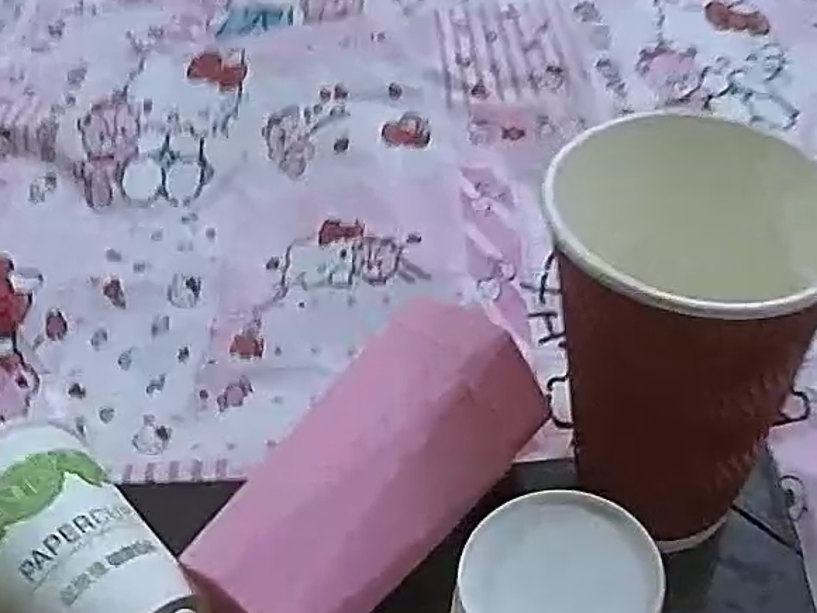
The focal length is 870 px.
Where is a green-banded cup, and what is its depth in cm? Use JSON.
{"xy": [52, 553], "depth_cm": 24.7}
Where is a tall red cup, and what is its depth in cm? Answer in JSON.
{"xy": [693, 341], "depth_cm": 19.0}
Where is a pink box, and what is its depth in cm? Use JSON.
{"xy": [369, 474], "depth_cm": 25.5}
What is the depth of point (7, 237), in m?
0.45
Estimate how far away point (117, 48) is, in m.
0.56
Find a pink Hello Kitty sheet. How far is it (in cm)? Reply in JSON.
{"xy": [624, 45], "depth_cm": 45.6}
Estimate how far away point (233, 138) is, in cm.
47.2
